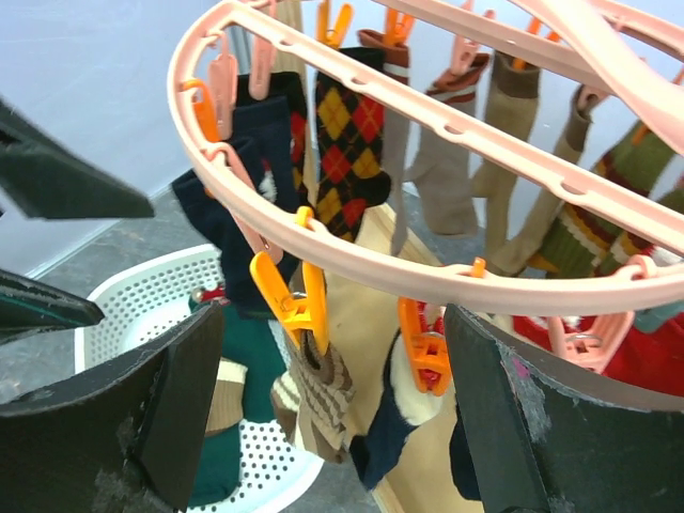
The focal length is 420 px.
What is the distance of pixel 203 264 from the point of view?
0.601 metres

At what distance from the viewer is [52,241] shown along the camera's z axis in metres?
0.732

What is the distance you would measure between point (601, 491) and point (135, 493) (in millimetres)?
85

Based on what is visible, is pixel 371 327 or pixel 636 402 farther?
pixel 371 327

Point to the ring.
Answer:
[426, 267]

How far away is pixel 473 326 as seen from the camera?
0.119 meters

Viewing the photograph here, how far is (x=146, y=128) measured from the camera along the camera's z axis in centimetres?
78.4

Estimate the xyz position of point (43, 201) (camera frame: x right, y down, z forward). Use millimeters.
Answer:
(-158, -30, 221)

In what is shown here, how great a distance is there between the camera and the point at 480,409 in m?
0.113

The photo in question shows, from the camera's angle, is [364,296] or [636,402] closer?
[636,402]

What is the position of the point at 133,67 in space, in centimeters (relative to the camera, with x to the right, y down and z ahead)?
(-35.6, -32.7, 71.2)

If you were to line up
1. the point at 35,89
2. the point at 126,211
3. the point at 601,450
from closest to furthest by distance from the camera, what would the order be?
the point at 601,450, the point at 126,211, the point at 35,89

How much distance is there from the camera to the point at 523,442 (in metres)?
0.088

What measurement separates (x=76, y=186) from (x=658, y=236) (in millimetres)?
265

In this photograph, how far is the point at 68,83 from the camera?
649 millimetres

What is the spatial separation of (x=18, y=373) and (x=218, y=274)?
0.976 feet

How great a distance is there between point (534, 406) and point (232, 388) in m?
0.480

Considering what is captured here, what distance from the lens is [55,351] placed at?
1.923ft
